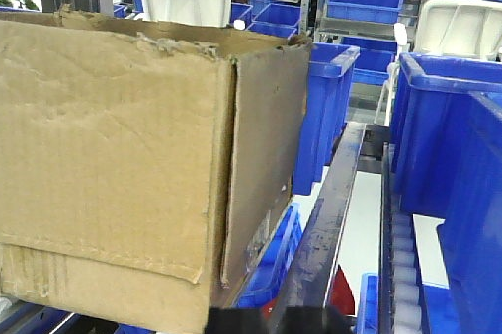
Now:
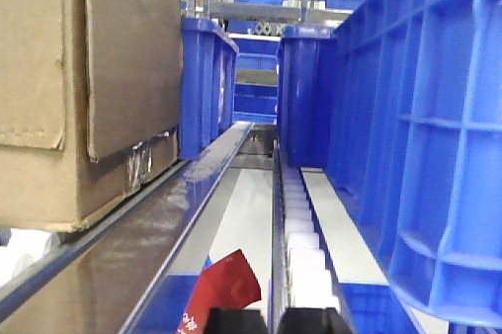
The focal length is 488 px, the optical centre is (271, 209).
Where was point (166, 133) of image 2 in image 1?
[283, 187]
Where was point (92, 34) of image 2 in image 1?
[234, 179]
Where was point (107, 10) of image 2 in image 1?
[248, 144]
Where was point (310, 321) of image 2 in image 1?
on the gripper
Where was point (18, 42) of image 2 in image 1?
[171, 194]
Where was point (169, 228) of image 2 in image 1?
out of view
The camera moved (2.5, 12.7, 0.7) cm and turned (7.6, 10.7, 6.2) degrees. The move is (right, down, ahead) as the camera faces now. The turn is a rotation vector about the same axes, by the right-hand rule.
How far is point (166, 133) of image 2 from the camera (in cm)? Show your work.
Match in image 1: (283, 187)
Lens distortion: small
Corrected for the turn = (283, 187) rotated by (-7.6, -10.7, -6.2) degrees = (192, 256)
Parallax in y = 256 - 133 = 123 px
Pixels from centre = 256 - 209 = 47 px
Depth = (focal length * move down - pixels from centre * move ahead) / parallax = (488 * 12.7 - 47 * 0.7) / 123 = (6197.6 - 32.9) / 123 = 6164.7 / 123 = 50.1 cm
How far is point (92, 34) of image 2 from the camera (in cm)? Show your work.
Match in image 1: (234, 179)
Lens distortion: small
Corrected for the turn = (234, 179) rotated by (-7.6, -10.7, -6.2) degrees = (140, 253)
Parallax in y = 253 - 34 = 219 px
Pixels from centre = 253 - 209 = 44 px
Depth = (focal length * move down - pixels from centre * move ahead) / parallax = (488 * 12.7 - 44 * 0.7) / 219 = (6197.6 - 30.8) / 219 = 6166.8 / 219 = 28.2 cm
